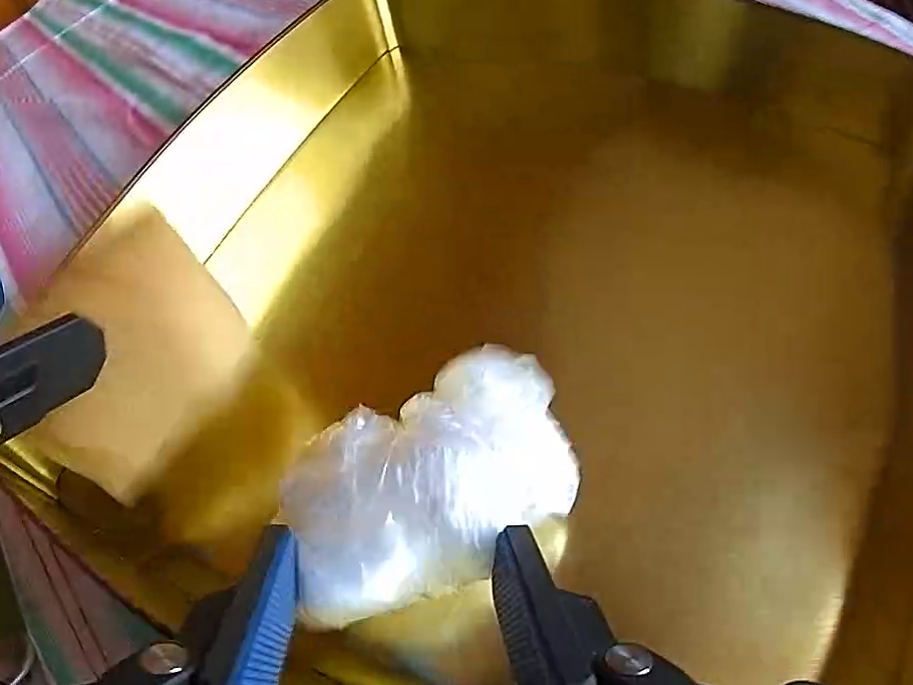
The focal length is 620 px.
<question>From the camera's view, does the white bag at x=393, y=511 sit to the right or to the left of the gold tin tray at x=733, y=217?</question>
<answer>left</answer>
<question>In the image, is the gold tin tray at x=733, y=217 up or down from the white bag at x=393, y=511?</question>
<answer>up</answer>
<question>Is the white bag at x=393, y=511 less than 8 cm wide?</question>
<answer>yes</answer>
